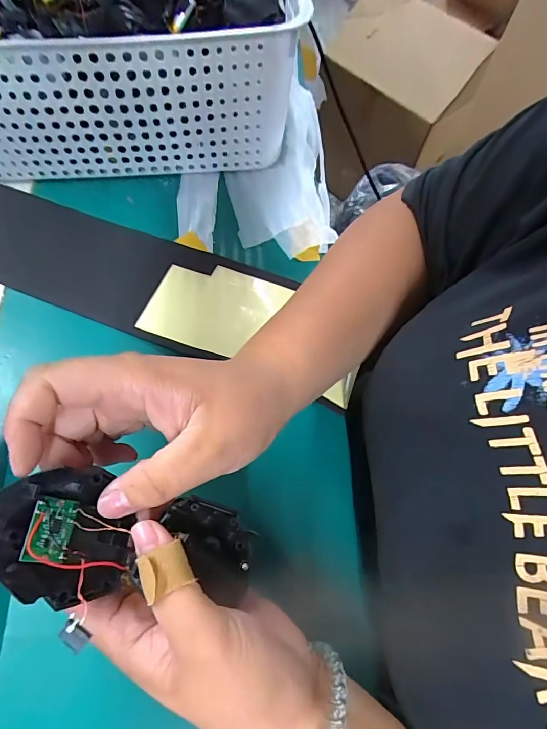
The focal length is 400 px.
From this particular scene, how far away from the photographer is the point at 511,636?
0.474 ft

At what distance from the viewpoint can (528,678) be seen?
0.14 meters

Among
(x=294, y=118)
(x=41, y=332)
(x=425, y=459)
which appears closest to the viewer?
(x=425, y=459)

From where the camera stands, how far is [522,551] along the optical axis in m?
0.16

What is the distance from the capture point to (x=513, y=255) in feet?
0.73

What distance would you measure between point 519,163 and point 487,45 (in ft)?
4.87

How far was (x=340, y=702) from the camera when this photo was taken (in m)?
0.15

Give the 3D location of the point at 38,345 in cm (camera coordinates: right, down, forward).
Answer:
(-20.6, -1.2, 34.0)

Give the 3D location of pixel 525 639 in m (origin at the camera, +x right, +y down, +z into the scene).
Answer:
(0.091, 0.102, 0.140)

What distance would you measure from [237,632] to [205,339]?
0.789 feet

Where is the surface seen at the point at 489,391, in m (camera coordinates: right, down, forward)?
(0.094, 0.015, 0.185)

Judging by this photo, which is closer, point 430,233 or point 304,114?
point 430,233

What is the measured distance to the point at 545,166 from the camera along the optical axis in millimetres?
214

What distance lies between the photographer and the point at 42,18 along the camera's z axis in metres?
0.40

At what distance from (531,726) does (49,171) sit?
0.54 m

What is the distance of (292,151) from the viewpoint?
455 mm

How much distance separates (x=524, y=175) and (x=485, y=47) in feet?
4.91

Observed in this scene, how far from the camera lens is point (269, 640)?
0.15 m

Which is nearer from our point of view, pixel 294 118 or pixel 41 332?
pixel 41 332

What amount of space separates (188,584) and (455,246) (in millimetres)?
250

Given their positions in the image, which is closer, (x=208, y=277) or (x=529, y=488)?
(x=529, y=488)

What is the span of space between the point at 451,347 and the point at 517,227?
70 millimetres

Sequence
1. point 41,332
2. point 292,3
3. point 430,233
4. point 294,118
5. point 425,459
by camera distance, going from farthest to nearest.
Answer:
point 294,118
point 292,3
point 41,332
point 430,233
point 425,459
